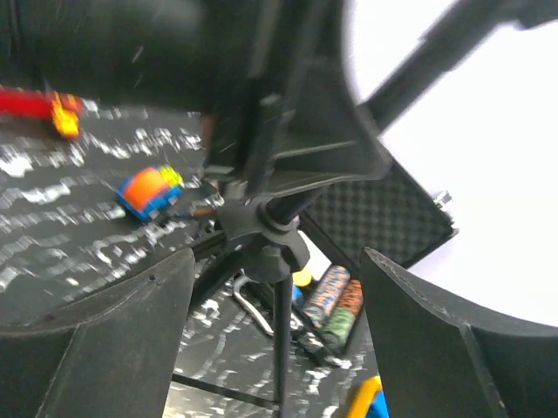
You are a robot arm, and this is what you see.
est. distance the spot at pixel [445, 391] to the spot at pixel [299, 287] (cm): 51.9
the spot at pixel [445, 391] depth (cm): 7.4
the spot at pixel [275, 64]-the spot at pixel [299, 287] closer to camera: spot at pixel [275, 64]
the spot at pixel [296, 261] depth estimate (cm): 21.7
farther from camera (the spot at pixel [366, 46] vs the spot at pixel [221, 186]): spot at pixel [366, 46]
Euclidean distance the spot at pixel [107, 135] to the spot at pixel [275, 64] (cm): 52.3
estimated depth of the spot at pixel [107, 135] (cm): 55.4
